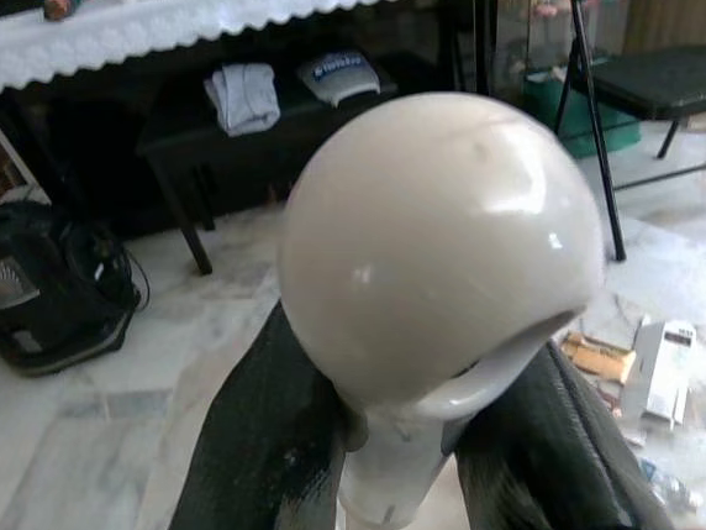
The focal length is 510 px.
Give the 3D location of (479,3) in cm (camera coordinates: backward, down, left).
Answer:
(-129.4, -68.6, -33.2)

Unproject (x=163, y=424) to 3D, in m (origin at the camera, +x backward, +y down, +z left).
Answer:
(-1.106, 0.349, 0.416)

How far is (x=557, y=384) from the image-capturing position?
6.8cm

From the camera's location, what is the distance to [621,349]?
1038 millimetres

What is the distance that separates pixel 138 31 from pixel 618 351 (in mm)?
1270

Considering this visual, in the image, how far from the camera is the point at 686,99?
1.03m

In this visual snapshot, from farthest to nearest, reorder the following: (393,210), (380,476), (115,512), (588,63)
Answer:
(588,63)
(115,512)
(380,476)
(393,210)

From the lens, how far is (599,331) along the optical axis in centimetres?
109.3

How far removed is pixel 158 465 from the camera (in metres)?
1.03

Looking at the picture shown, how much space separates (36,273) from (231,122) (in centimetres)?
57.2

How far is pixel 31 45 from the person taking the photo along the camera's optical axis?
1121mm

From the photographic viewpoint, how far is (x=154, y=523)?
0.94 metres

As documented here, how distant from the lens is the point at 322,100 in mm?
1238

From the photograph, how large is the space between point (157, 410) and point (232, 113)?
0.71 metres

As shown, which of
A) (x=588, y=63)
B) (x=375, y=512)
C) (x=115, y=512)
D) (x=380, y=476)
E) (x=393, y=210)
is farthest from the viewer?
(x=588, y=63)

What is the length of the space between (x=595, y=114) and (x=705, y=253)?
434 millimetres

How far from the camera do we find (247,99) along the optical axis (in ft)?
3.98

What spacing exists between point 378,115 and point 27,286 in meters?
1.34

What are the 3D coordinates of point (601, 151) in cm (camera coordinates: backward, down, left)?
(-120.3, -27.6, -60.3)

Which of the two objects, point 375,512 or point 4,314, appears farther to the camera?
point 4,314

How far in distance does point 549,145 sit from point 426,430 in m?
0.04

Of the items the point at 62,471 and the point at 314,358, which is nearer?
the point at 314,358
